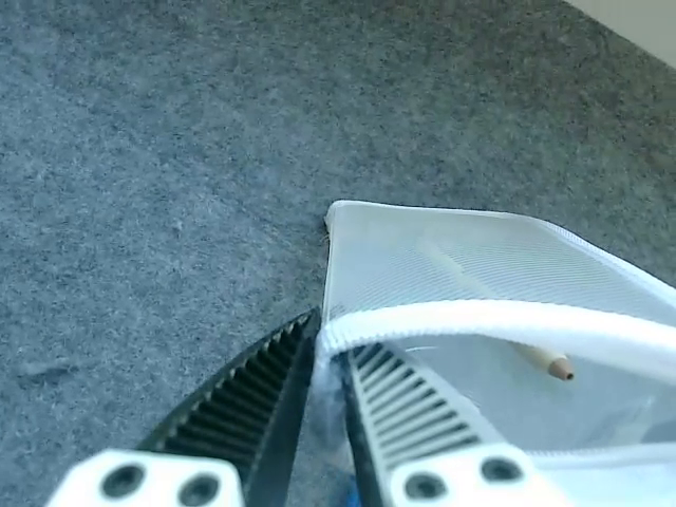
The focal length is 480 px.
viewer distance to the spot at <194, 35> (millimeters):
351
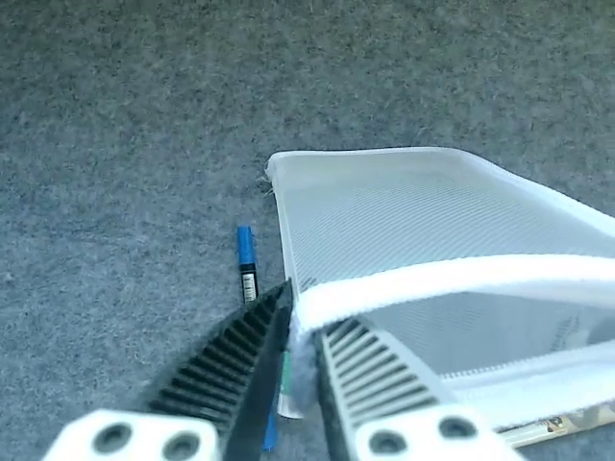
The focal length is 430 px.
viewer distance to the blue pen at <247, 263> (millimeters):
284
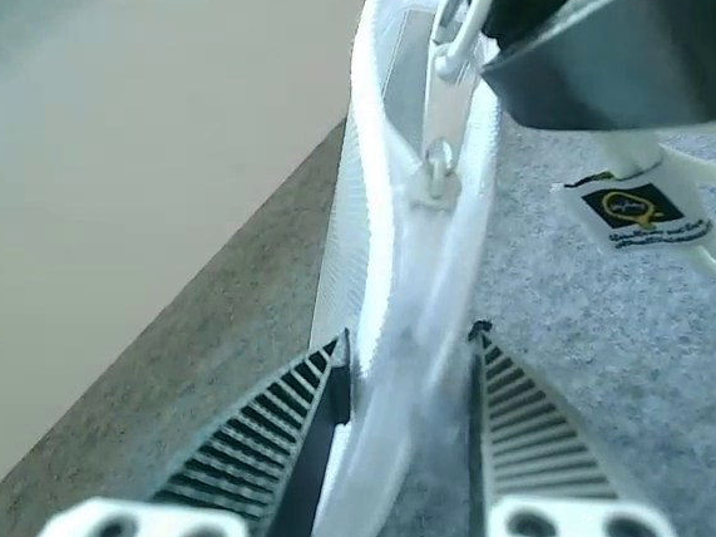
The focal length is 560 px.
viewer distance to the spot at <255, 473> (millimeters):
87
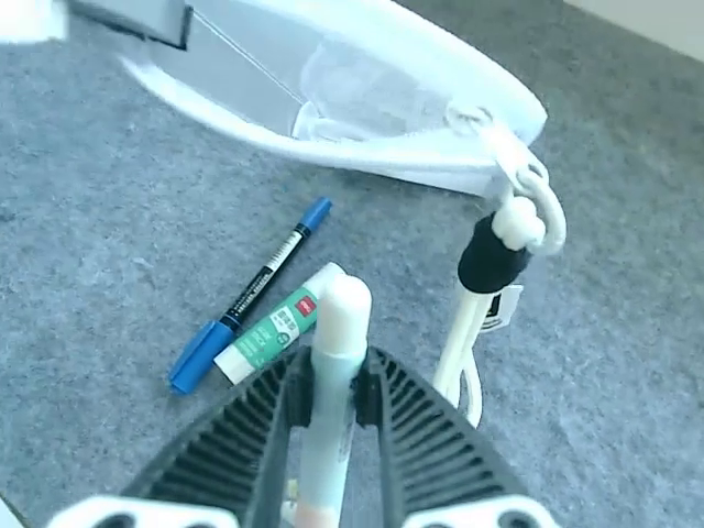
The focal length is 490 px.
viewer distance to the glue stick at <265, 336> (millimeters):
258
